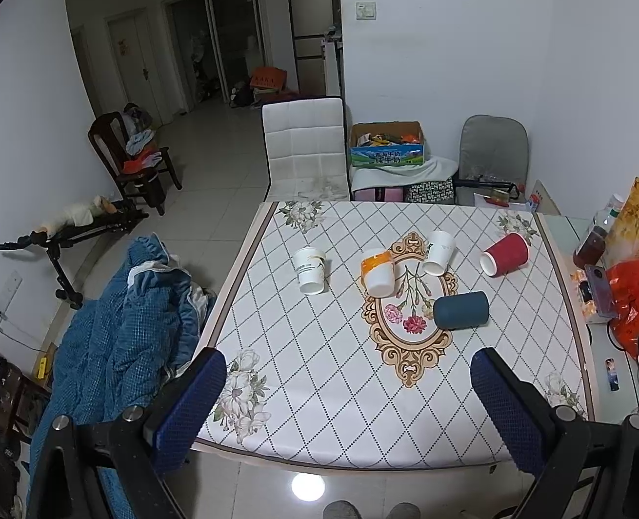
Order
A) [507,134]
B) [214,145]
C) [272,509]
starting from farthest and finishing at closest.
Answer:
[214,145], [507,134], [272,509]

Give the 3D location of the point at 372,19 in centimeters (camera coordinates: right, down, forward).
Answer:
(20.8, -107.4, 100.4)

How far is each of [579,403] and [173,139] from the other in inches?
174.49

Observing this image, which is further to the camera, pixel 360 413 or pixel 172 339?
pixel 172 339

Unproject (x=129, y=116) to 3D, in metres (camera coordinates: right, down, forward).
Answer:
(-2.409, -1.758, 2.858)

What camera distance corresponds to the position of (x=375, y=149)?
1.275 metres

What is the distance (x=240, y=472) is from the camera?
98.2 cm

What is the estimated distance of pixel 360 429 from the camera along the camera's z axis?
464mm

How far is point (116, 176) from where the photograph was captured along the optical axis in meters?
2.060

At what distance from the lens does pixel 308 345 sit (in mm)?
594

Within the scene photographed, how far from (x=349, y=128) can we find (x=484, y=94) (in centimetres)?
72.3

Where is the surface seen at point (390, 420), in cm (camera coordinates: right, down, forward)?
(12.2, 28.9, 46.8)

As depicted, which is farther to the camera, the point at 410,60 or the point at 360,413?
the point at 410,60

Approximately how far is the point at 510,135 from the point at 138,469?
169.6 cm

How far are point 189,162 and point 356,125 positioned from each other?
7.159 ft

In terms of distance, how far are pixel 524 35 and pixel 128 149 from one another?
2.762 m

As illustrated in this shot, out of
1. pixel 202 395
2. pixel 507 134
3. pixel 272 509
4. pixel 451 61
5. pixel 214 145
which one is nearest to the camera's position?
pixel 202 395

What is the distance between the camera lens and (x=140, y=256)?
1.121m

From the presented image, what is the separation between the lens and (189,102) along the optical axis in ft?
13.632

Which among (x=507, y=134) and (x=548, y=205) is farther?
(x=507, y=134)

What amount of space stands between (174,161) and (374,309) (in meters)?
3.163

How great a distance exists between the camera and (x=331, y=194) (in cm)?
144.6

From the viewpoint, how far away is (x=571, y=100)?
2.486ft
